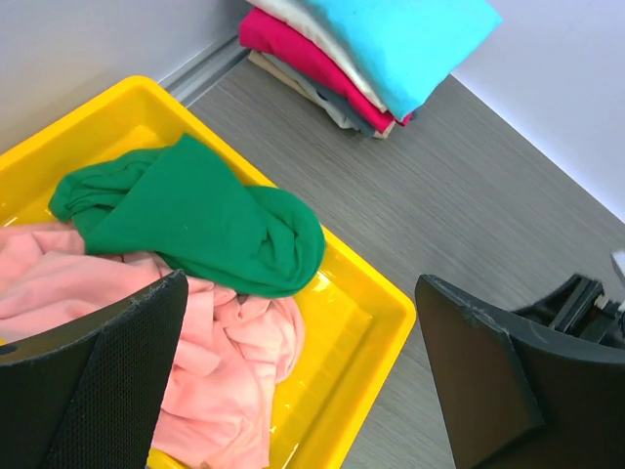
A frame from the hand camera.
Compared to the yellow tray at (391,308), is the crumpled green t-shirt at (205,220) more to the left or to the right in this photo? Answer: Left
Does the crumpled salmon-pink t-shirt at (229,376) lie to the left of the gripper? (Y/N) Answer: Y
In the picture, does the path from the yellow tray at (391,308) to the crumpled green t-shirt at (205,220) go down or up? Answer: Up
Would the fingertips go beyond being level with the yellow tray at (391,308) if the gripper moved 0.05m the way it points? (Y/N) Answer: N
